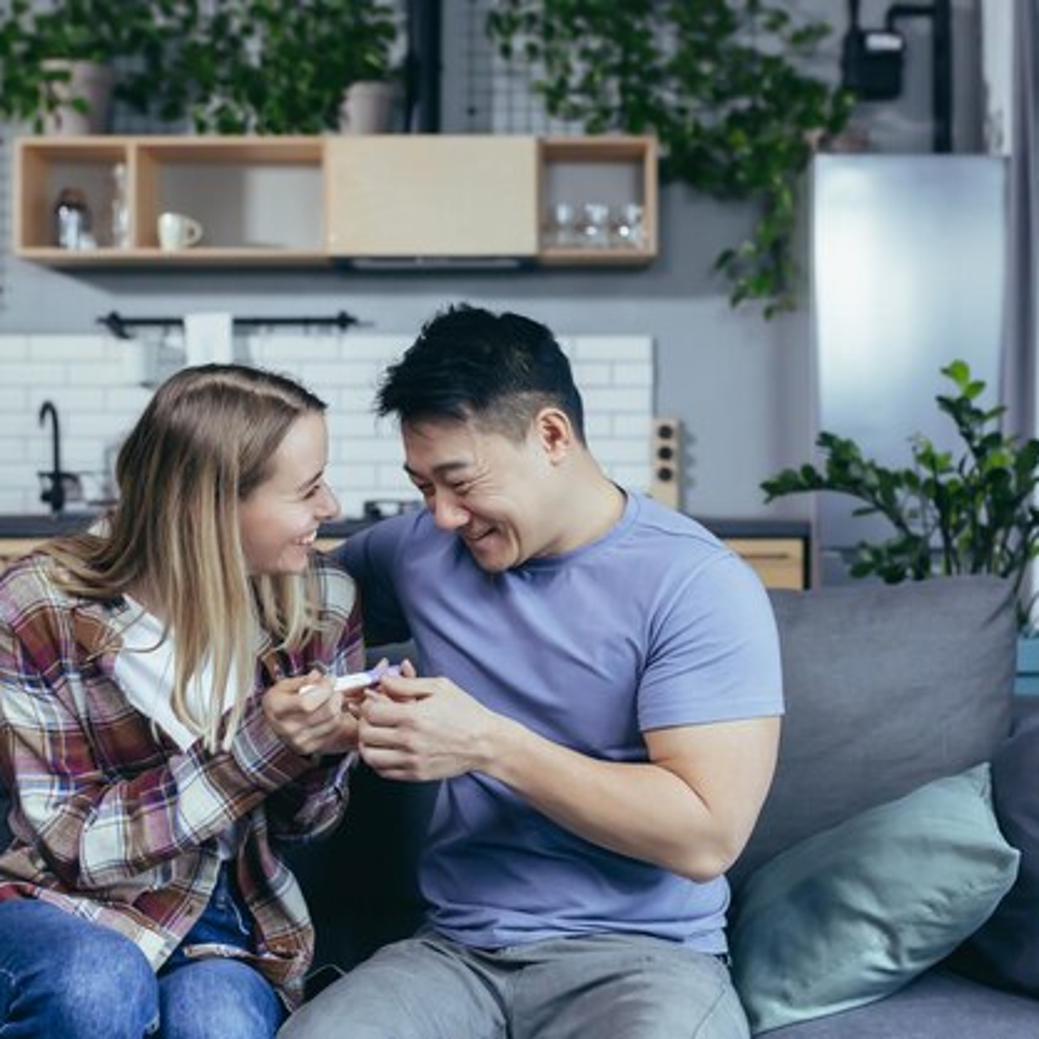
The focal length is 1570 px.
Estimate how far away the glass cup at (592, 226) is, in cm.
472.3
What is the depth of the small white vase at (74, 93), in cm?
474.2
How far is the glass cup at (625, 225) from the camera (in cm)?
471.5
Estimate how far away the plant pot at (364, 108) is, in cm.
467.0
